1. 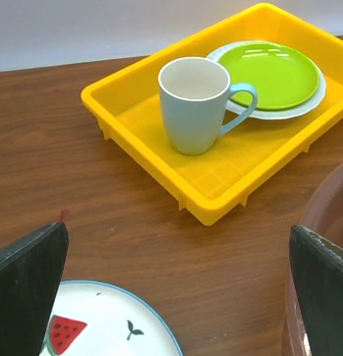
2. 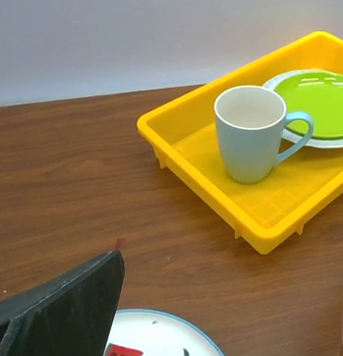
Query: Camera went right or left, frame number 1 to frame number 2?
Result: Left.
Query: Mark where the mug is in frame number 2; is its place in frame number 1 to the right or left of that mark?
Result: Left.
